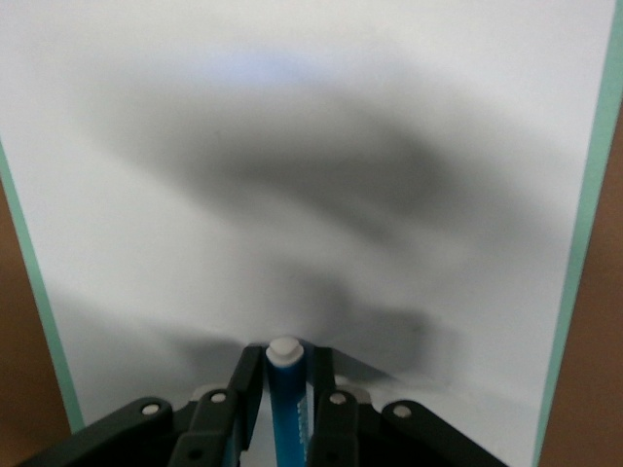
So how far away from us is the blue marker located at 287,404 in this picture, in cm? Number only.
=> 15.1
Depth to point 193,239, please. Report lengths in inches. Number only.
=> 5.8
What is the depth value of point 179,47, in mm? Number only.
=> 127
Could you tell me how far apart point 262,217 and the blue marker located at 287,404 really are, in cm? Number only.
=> 7.6
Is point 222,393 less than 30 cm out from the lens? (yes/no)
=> yes
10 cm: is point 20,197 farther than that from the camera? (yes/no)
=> yes
